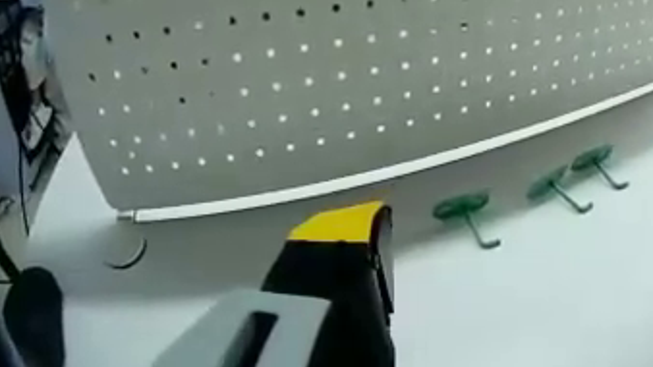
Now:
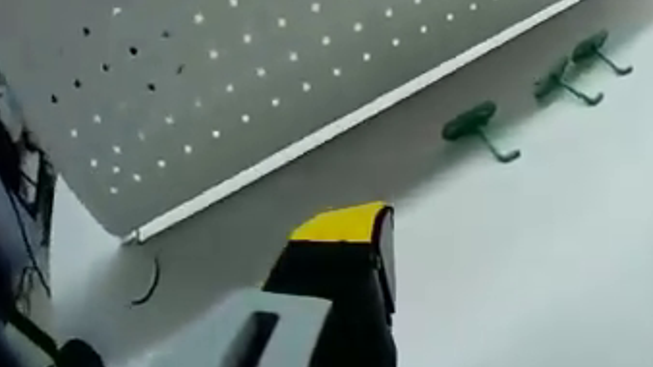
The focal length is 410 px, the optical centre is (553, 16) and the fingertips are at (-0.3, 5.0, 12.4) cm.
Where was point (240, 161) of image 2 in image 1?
[246, 187]
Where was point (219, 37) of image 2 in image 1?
[251, 79]
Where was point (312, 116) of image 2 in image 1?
[319, 168]
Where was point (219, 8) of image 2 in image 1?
[255, 54]
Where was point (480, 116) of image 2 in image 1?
[472, 203]
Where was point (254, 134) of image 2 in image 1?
[264, 168]
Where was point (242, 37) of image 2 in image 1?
[271, 84]
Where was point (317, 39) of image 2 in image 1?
[338, 103]
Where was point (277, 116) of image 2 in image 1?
[288, 159]
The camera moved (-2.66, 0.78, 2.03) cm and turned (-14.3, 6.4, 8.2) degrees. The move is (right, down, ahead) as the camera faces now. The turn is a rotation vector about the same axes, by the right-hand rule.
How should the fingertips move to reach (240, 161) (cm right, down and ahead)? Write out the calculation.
Same point in image 1: (246, 187)
Lens distortion: too large to triangulate
Depth ≈ 21.2 cm
Right of the camera ≈ -22.1 cm
Down from the camera ≈ 10.2 cm
Offset = (right, down, depth) - fingertips = (-22.1, 10.2, 21.2) - (-0.3, 5.0, 12.4) = (-21.8, 5.2, 8.8) cm
Between the fingers? no
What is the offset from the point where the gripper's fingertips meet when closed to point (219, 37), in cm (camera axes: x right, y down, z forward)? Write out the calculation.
Same point in image 1: (251, 79)
Lens distortion: too large to triangulate
Depth ≈ 18.6 cm
Right of the camera ≈ -20.2 cm
Down from the camera ≈ 1.3 cm
Offset = (right, down, depth) - fingertips = (-20.2, 1.3, 18.6) - (-0.3, 5.0, 12.4) = (-19.9, -3.7, 6.2) cm
Between the fingers? no
